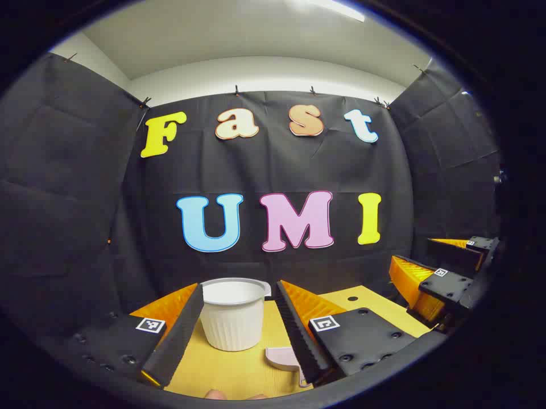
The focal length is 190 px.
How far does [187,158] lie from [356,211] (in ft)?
3.241

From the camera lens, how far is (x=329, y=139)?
102.5cm

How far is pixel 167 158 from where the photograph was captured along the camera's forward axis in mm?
842

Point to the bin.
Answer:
[233,313]

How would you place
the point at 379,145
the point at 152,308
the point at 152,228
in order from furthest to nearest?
the point at 379,145 → the point at 152,228 → the point at 152,308

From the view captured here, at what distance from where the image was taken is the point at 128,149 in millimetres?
768

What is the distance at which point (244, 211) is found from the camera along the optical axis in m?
0.885

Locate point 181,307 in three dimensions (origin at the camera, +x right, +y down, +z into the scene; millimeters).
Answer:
(-54, 75, 87)

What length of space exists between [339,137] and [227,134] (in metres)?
0.695

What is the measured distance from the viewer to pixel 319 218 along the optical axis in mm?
914

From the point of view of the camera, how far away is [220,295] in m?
0.508

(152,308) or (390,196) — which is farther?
(390,196)

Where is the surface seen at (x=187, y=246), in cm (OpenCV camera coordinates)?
(-42.3, 24.5, 81.7)

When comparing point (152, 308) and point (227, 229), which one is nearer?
point (152, 308)

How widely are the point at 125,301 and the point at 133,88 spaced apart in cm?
198.2

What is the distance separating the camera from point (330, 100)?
1.114 metres

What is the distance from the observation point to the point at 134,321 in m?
0.053

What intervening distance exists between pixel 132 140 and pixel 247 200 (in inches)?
32.97
